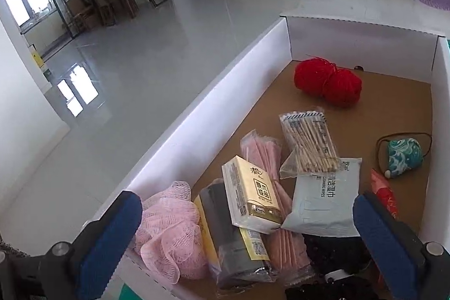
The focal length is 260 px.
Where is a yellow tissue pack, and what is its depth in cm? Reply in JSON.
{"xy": [249, 192], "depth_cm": 23.5}
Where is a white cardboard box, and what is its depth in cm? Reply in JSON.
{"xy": [448, 125], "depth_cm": 20.7}
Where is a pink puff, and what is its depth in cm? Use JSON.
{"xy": [169, 234], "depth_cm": 21.3}
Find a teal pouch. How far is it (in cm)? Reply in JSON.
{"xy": [403, 152], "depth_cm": 27.1}
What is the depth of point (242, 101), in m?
0.394
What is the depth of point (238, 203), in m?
0.230
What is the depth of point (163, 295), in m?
0.158
